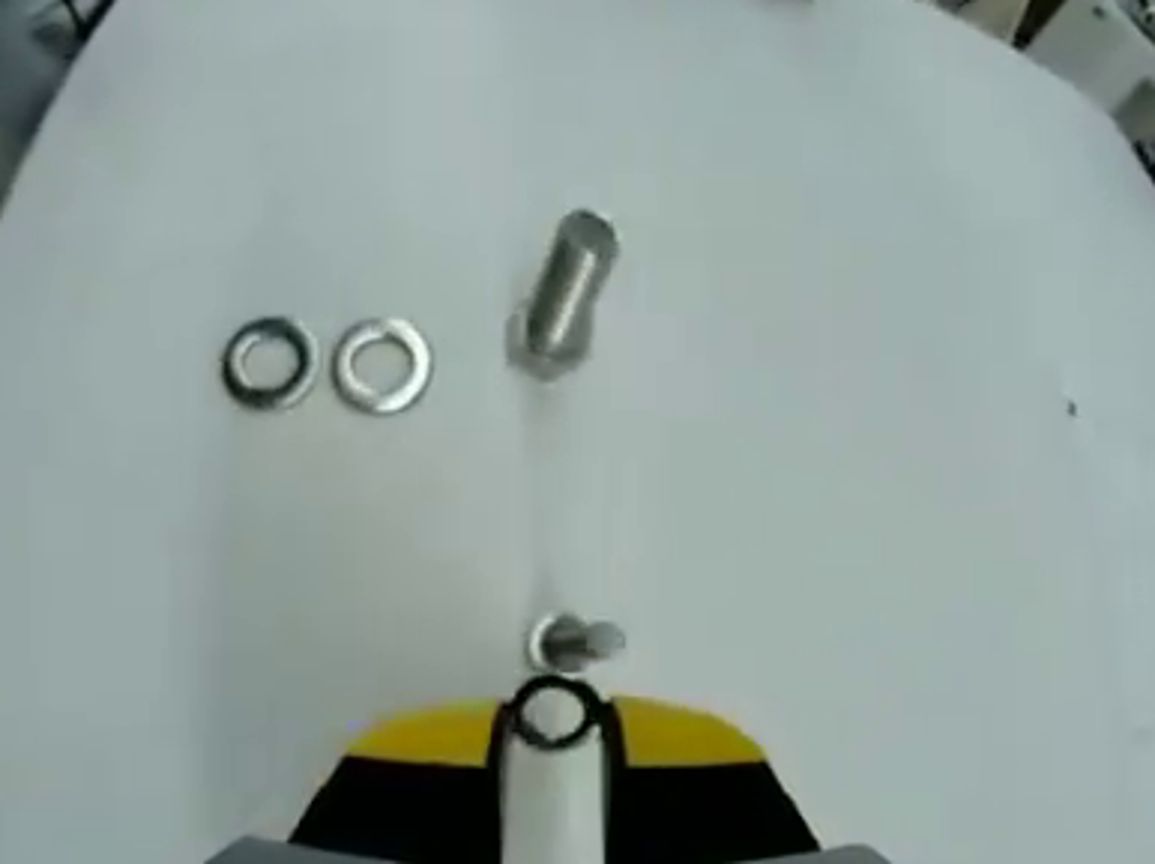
Prompt: What's the grasp width for the small washer at 378,333? In centimetres, please. Roughly is fine. Tell me briefly.
Response: Probably around 3 centimeters.

Prompt: What's the z-distance of the small washer at 378,333 from the camera? In centimetres, please. Roughly is fine. Tell me briefly.
Response: Maybe 22 centimeters.

